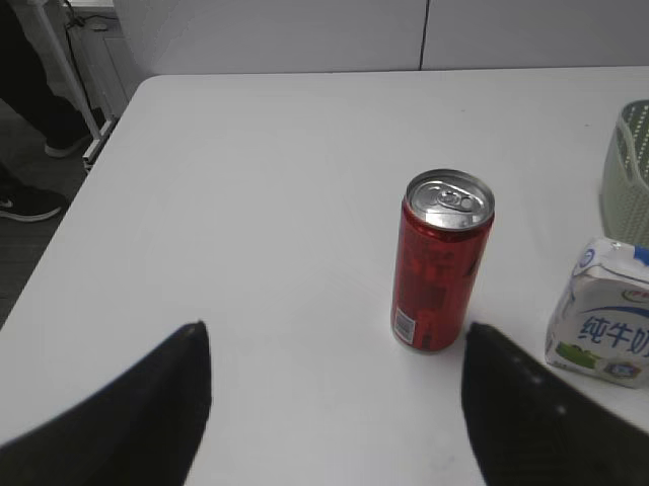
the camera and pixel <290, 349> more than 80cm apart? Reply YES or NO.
NO.
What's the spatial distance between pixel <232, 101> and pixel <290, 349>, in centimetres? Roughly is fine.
It's about 34cm.
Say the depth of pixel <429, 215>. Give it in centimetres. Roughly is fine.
About 29cm from the camera.
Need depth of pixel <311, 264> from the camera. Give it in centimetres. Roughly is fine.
The camera is 43cm from pixel <311, 264>.
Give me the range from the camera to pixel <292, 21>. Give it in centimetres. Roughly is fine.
Around 61cm.
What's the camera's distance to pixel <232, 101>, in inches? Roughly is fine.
Maybe 24in.
